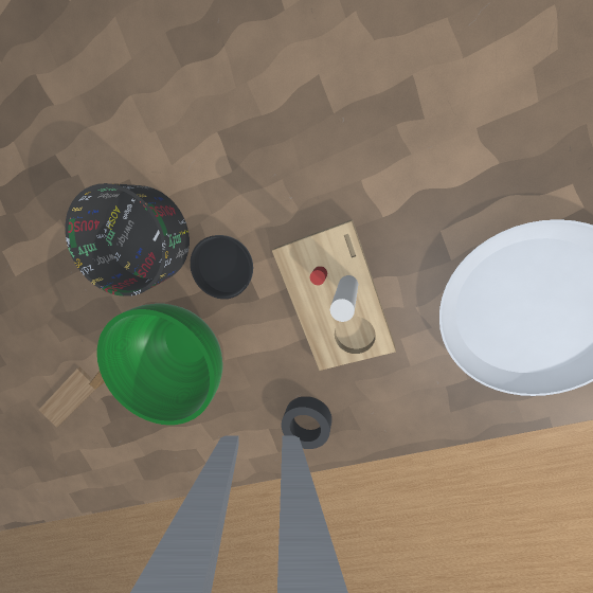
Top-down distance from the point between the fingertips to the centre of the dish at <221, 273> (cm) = 10.0
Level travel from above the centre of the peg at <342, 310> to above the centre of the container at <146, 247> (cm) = 20.5
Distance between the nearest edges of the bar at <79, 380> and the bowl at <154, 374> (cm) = 8.9
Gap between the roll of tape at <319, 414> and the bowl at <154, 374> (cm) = 7.3
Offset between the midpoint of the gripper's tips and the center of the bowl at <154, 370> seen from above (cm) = 16.4
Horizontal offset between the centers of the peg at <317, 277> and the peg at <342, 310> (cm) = 2.7
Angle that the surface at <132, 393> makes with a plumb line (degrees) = 7
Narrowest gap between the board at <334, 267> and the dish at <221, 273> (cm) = 2.3
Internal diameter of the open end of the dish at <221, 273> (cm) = 5.7
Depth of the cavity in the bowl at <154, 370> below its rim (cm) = 5.8
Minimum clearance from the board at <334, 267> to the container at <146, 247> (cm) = 8.5
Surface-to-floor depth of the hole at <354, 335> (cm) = 1.1
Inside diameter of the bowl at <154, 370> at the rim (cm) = 10.8
